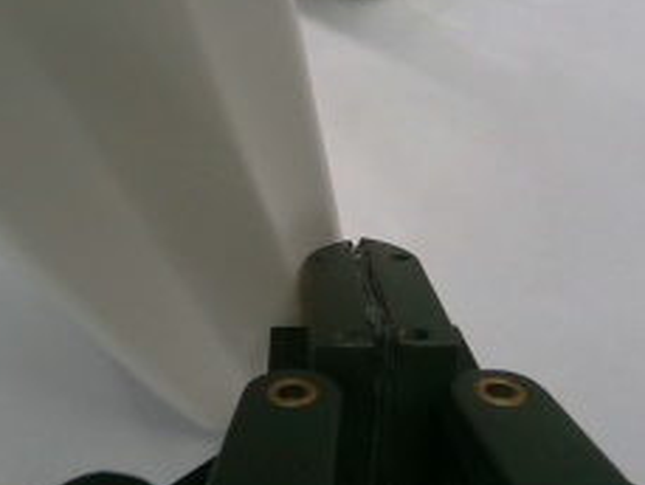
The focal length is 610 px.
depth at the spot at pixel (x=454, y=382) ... 7.4 cm
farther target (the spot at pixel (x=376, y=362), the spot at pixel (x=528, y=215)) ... the spot at pixel (x=528, y=215)
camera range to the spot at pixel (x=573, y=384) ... 12.7 cm
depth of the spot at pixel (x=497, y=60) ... 17.7 cm
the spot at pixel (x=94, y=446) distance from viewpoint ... 13.3 cm
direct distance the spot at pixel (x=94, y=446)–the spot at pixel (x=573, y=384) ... 10.4 cm
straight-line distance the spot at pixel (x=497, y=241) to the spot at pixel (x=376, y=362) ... 7.8 cm
